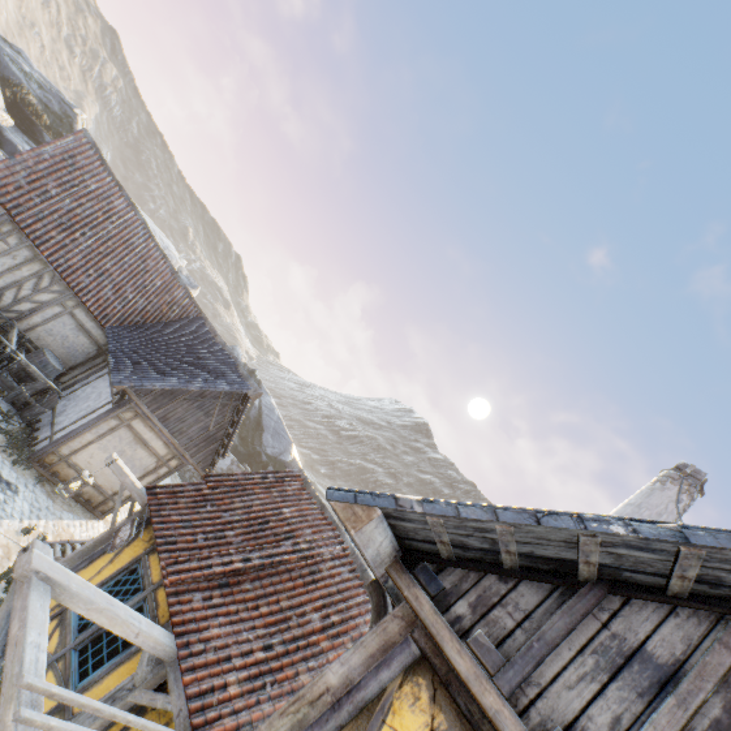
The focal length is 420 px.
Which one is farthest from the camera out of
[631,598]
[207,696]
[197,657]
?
[197,657]

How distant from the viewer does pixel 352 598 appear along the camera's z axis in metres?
8.18

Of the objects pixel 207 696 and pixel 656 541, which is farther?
pixel 207 696

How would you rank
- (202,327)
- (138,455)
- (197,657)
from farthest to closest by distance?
(202,327)
(138,455)
(197,657)

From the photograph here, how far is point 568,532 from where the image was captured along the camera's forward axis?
2447 mm

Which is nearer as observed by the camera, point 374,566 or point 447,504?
point 447,504

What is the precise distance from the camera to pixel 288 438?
111ft

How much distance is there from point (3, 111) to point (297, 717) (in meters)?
32.9

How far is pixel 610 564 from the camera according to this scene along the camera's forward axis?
256 cm

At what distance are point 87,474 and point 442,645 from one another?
8250mm

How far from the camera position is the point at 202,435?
539 inches

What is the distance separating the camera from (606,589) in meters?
2.68

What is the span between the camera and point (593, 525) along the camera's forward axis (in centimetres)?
239

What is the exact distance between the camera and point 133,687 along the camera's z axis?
6.08 meters

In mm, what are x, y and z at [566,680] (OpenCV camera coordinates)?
(1163, 1830, 2441)

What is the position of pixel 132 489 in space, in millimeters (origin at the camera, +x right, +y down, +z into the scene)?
(-4841, 2573, 8689)

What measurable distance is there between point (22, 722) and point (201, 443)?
1074 centimetres

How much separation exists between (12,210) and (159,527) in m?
10.5

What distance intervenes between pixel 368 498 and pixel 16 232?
14755 millimetres

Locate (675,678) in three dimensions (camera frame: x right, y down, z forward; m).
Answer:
(1.71, 1.72, 2.32)

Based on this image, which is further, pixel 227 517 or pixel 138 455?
pixel 138 455

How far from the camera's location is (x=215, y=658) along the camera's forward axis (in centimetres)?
627

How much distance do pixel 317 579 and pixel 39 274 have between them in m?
12.5
